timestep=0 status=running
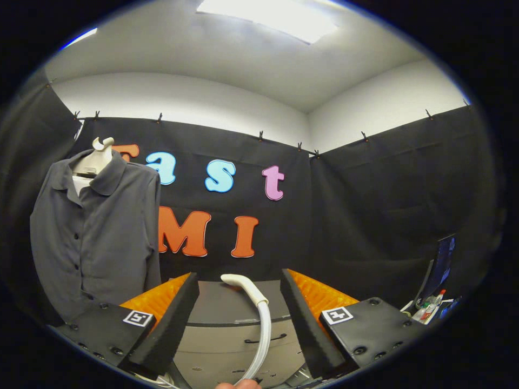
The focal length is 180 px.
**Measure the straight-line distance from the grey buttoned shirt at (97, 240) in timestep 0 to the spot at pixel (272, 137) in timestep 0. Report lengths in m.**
The spot at pixel (272, 137) in timestep 0 lies at a distance from the grey buttoned shirt at (97, 240) in timestep 0 of about 2.512 m.

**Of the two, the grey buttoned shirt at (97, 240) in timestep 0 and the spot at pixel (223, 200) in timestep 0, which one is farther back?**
From the camera's viewpoint, the farther of the grey buttoned shirt at (97, 240) in timestep 0 and the spot at pixel (223, 200) in timestep 0 is the spot at pixel (223, 200) in timestep 0.

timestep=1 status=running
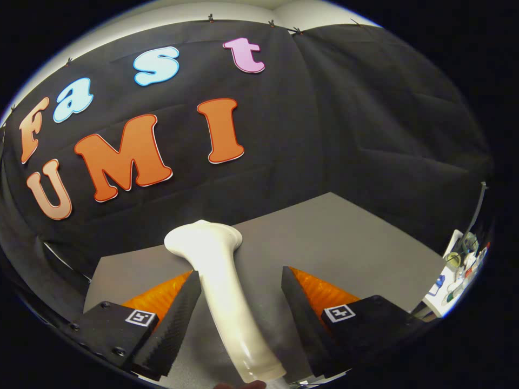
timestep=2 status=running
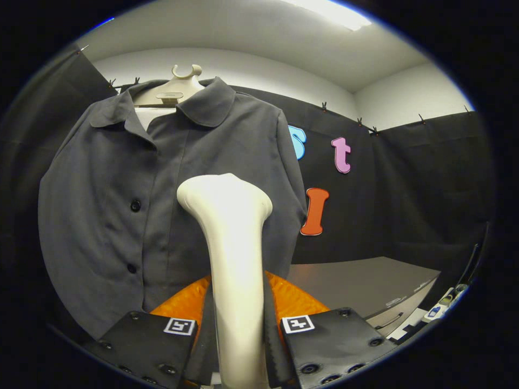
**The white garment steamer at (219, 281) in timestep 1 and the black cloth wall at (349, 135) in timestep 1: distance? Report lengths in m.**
The distance of the white garment steamer at (219, 281) in timestep 1 from the black cloth wall at (349, 135) in timestep 1 is about 1.078 m.

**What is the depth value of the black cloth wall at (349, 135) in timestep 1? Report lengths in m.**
The distance from the camera to the black cloth wall at (349, 135) in timestep 1 is 0.912 m.

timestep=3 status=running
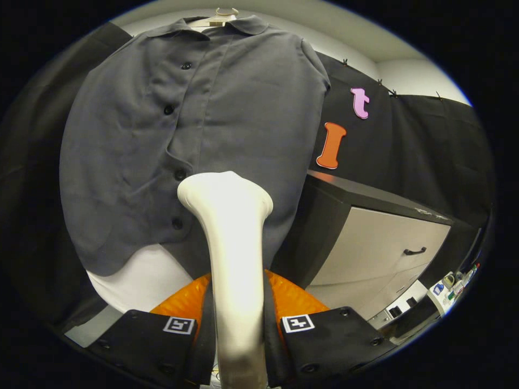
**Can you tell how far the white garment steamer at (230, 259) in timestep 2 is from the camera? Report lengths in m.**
The estimated depth of the white garment steamer at (230, 259) in timestep 2 from the camera is 0.107 m.

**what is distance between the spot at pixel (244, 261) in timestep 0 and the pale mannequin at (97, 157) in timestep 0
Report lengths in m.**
The direct distance between the spot at pixel (244, 261) in timestep 0 and the pale mannequin at (97, 157) in timestep 0 works out to 1.181 m.

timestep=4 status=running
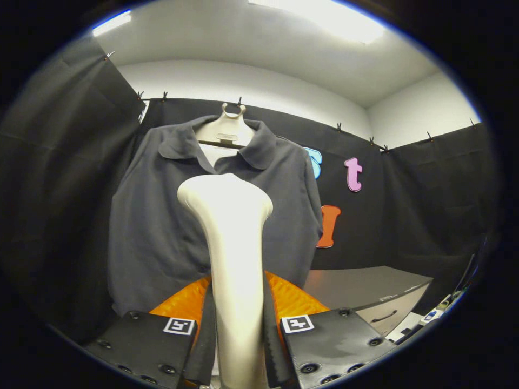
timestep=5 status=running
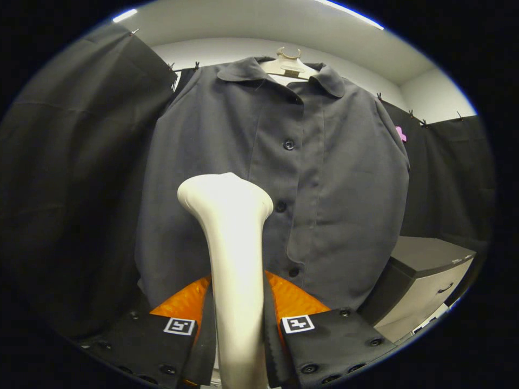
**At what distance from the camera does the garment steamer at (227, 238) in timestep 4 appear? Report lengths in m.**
The garment steamer at (227, 238) in timestep 4 sits 0.114 m from the camera.

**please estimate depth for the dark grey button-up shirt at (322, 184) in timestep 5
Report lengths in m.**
The distance between the lens and the dark grey button-up shirt at (322, 184) in timestep 5 is 0.258 m.

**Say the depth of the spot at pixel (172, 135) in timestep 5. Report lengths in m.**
The distance from the camera to the spot at pixel (172, 135) in timestep 5 comes out to 0.231 m.

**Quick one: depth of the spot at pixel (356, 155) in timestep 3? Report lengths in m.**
The spot at pixel (356, 155) in timestep 3 lies at roughly 1.155 m from the camera.

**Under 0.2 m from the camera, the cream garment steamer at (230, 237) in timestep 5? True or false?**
true

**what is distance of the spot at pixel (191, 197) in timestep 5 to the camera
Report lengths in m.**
The camera sees the spot at pixel (191, 197) in timestep 5 at a depth of 0.133 m.

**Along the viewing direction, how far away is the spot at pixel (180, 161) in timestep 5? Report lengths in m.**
From where the picture was taken, the spot at pixel (180, 161) in timestep 5 is about 0.233 m away.

